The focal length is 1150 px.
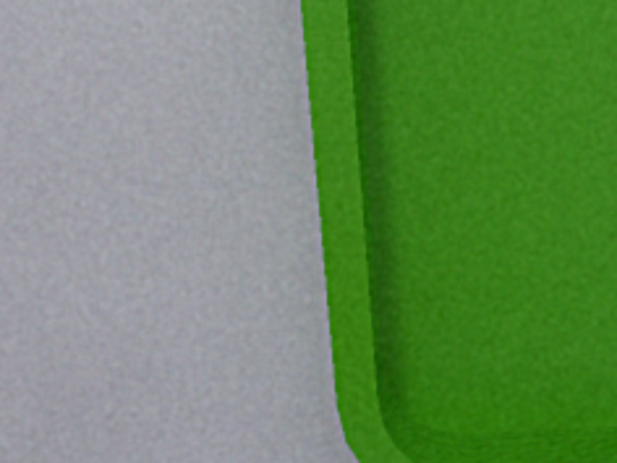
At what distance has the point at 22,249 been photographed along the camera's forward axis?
18.5 centimetres

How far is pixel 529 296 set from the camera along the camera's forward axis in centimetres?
17.6

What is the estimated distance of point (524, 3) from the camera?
165 mm

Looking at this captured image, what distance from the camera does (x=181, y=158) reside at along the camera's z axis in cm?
17.9

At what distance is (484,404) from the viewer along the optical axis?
18.1 cm

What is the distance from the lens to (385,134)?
17.2 cm

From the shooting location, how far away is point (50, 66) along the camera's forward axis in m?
0.18

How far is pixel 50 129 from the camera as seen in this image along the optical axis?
7.09 inches
